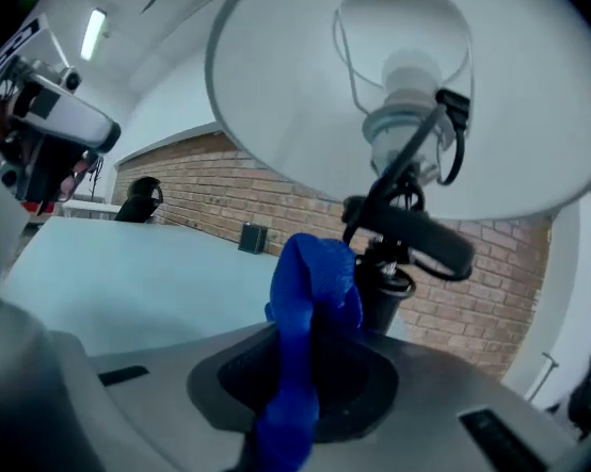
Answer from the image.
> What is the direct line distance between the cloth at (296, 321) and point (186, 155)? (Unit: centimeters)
156.5cm
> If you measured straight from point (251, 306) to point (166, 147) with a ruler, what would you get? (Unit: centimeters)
191.8cm
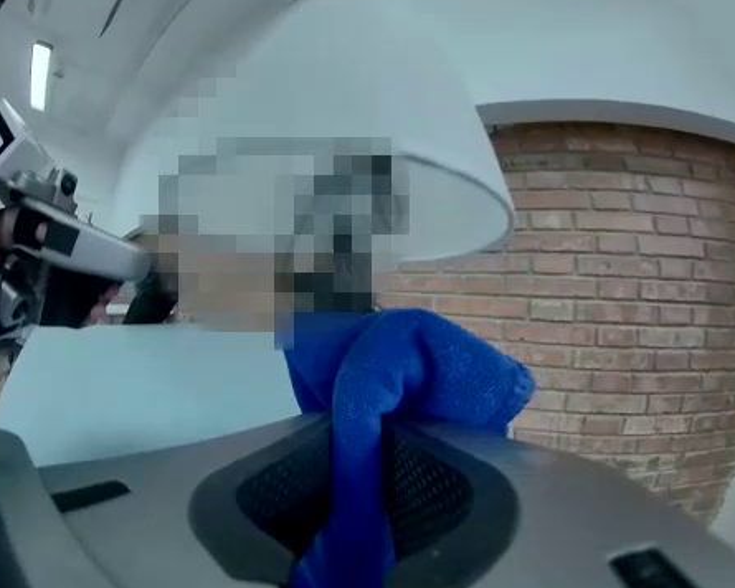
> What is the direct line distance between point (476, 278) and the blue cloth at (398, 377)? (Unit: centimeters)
64.0cm
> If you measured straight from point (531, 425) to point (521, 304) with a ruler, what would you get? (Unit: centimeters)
33.2cm
